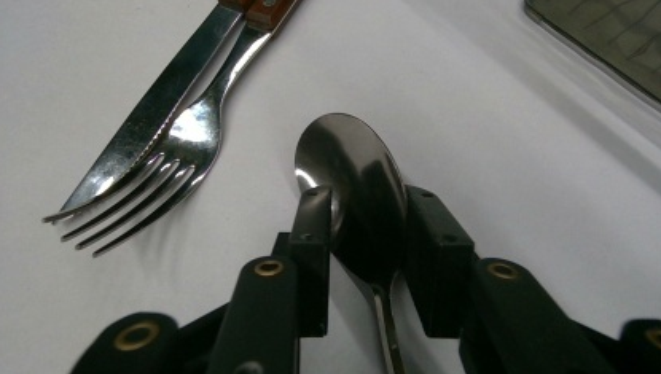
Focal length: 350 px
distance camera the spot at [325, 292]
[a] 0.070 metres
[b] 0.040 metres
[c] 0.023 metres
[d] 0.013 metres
[a] 0.070 metres
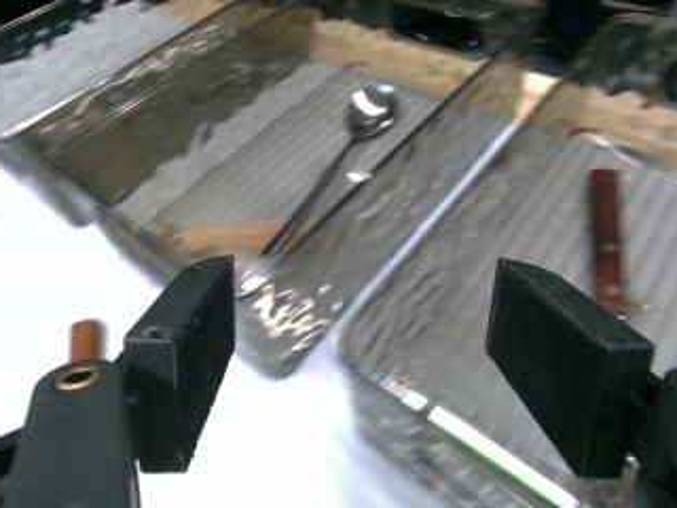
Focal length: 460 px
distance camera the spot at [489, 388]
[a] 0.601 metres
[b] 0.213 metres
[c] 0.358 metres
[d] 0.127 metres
[b] 0.213 metres
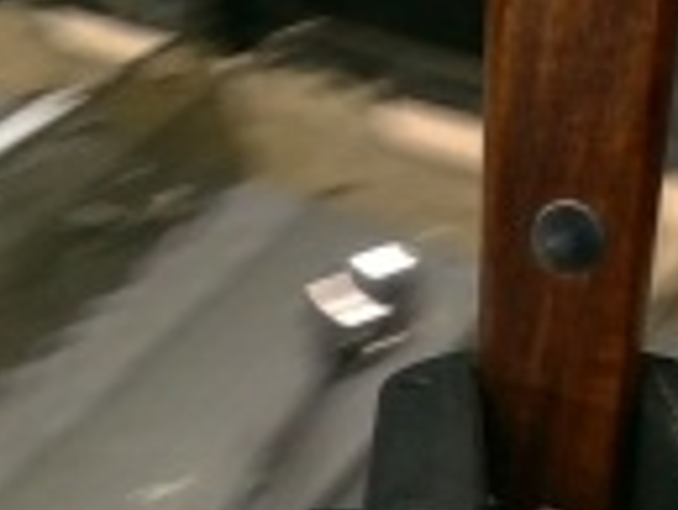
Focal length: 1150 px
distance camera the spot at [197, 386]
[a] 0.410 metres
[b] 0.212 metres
[a] 0.410 metres
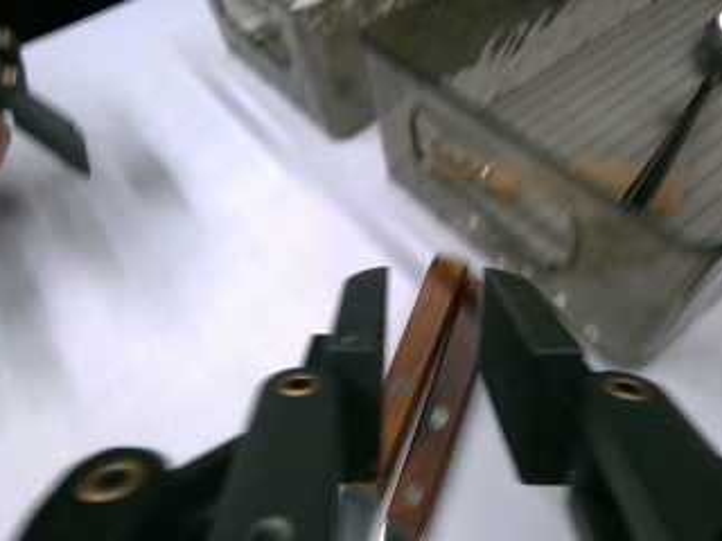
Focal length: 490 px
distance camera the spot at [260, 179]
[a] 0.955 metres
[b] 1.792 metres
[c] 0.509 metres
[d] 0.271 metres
[d] 0.271 metres
